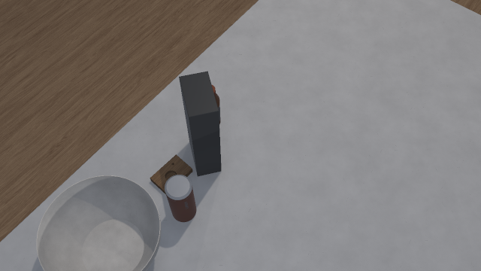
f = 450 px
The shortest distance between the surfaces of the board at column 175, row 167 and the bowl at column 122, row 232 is 68 mm.
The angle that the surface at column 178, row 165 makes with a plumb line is 89 degrees.
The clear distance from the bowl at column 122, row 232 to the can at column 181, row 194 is 25 mm.
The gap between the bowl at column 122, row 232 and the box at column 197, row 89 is 122 mm.
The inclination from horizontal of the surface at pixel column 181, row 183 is 0 degrees.
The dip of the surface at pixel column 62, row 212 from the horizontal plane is 74 degrees.
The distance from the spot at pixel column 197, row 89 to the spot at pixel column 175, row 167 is 248 mm.
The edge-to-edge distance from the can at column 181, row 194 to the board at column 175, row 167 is 27 mm.
